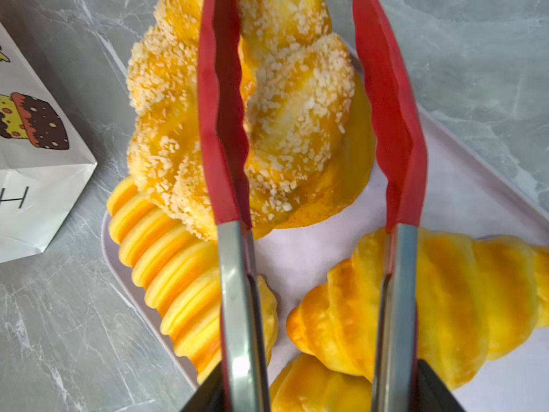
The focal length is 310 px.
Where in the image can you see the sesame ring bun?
[287,93]

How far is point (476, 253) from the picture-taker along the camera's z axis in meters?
0.14

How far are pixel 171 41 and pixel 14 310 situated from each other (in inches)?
11.78

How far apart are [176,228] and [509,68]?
0.21 metres

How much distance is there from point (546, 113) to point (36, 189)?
0.33 meters

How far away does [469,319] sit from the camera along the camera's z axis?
4.90 inches

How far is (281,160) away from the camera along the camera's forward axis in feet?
0.40

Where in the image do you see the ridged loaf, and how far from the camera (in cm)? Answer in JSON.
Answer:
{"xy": [170, 273], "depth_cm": 19.6}

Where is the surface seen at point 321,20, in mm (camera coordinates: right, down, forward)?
(20, -70, 124)

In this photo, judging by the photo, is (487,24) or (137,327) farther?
(137,327)

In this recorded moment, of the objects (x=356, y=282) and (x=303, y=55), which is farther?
(x=356, y=282)

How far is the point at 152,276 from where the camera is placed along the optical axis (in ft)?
0.67

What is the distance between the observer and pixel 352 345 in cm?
14.9

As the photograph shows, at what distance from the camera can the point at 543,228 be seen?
143mm

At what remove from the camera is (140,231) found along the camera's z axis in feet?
0.67

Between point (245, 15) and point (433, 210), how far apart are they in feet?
0.44

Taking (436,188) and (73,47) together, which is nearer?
(436,188)

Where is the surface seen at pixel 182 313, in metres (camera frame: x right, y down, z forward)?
(-0.051, 0.057, 0.193)

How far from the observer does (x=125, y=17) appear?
0.916 feet
